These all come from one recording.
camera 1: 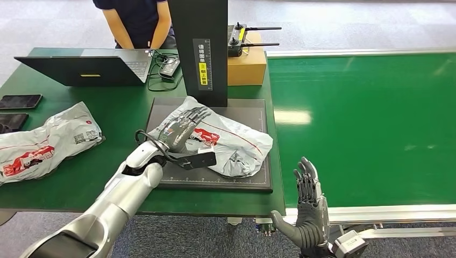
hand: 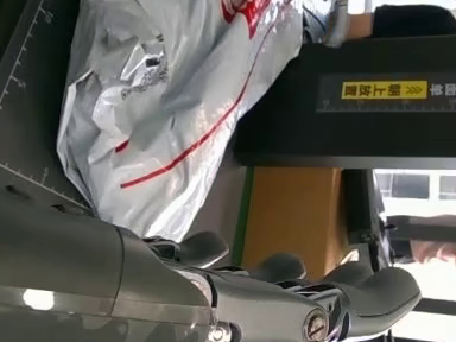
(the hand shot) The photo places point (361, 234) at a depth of 26.5 inches.
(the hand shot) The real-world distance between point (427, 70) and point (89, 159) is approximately 14.9 inches.
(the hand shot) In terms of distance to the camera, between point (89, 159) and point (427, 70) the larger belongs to point (427, 70).
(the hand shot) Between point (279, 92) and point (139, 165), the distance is 11.4 inches.
